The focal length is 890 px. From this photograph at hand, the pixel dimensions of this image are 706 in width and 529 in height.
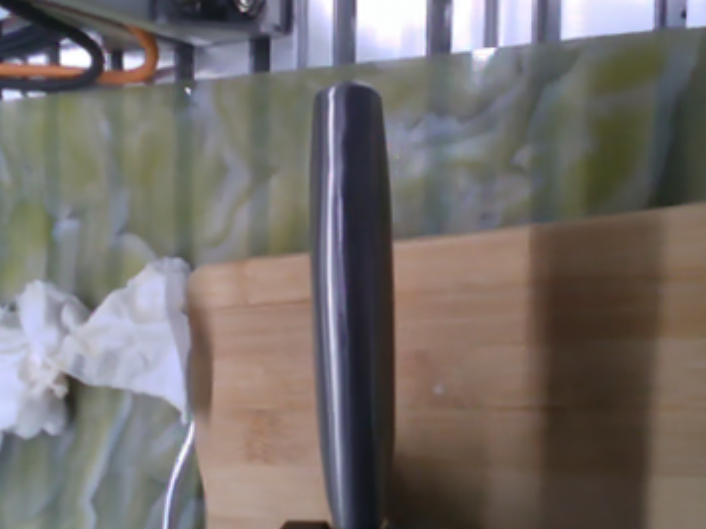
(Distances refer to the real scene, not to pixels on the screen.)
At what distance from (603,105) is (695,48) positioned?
0.03m

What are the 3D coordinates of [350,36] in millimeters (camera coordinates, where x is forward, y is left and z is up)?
(338, 1, 85)

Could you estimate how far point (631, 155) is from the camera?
0.28 meters

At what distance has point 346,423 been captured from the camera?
0.15m

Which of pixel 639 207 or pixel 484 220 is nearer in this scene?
pixel 639 207

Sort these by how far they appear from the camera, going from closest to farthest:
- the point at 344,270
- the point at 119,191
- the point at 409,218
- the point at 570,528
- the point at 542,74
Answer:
the point at 344,270
the point at 570,528
the point at 542,74
the point at 409,218
the point at 119,191

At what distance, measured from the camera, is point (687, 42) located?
10.75 inches

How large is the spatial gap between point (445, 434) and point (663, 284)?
0.09 metres

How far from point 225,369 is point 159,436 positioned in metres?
0.06

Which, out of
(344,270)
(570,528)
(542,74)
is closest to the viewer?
(344,270)

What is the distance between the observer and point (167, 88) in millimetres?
384

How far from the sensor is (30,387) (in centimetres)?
40.7

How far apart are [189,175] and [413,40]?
114 millimetres

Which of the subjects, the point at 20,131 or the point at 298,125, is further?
the point at 20,131

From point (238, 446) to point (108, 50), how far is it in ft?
0.60

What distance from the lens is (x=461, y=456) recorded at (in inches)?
11.54

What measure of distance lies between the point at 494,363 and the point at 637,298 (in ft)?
0.17

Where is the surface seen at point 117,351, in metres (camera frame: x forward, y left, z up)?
(0.383, 0.100, -0.037)

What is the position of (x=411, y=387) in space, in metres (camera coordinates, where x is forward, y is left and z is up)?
(0.303, -0.020, -0.042)

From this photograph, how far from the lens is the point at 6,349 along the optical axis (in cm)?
41.4

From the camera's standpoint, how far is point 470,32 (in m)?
0.31

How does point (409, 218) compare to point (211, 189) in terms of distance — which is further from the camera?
point (211, 189)

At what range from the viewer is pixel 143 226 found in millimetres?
392
